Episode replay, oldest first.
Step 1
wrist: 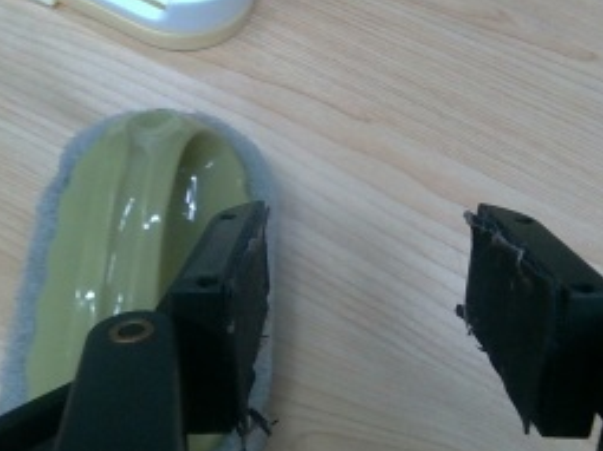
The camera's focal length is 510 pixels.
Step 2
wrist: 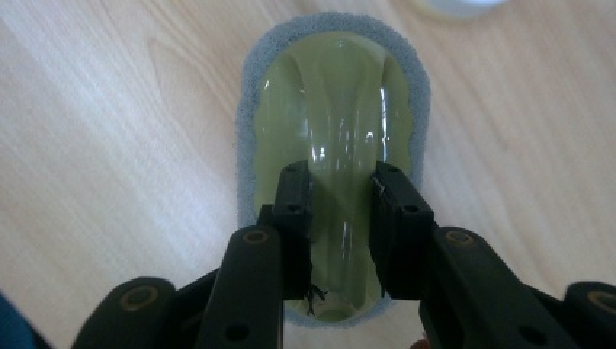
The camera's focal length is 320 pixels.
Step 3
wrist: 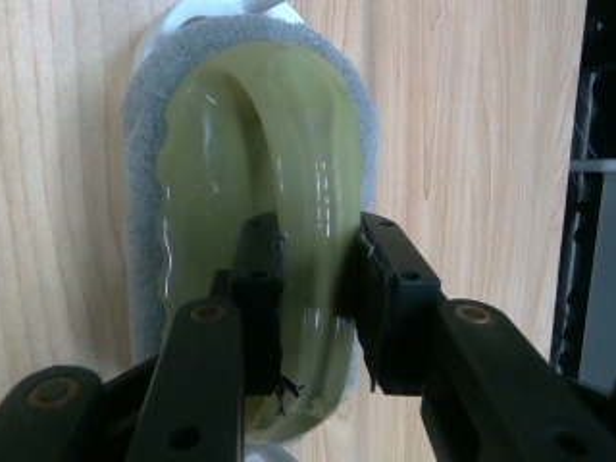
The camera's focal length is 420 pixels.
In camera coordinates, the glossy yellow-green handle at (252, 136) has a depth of ten centimetres.
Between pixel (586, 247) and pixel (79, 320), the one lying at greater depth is pixel (586, 247).
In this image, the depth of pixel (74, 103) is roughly twelve centimetres.
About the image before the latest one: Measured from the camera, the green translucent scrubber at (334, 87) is nine centimetres away.
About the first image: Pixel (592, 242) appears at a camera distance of twenty-one centimetres.
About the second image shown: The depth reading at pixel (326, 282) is ten centimetres.
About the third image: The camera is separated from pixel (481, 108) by twenty-seven centimetres.
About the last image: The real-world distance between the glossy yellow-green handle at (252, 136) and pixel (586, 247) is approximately one hundred ninety centimetres.
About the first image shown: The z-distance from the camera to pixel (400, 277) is twenty centimetres.
